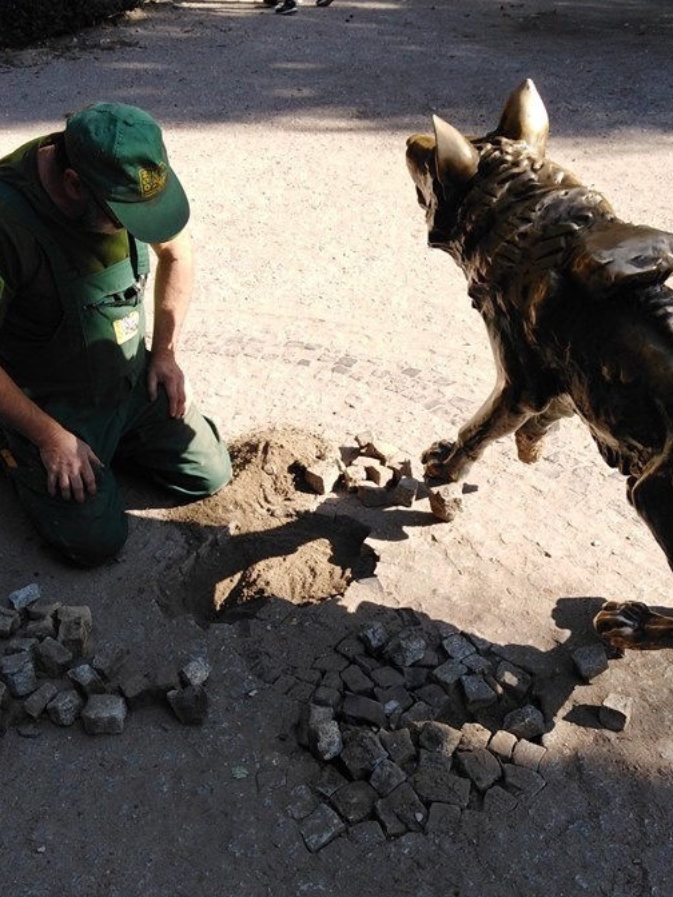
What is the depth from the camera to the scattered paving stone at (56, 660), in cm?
317.6
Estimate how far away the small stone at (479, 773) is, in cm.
297.5
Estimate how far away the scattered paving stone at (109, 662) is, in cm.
318.8
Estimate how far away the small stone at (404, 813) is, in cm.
286.5
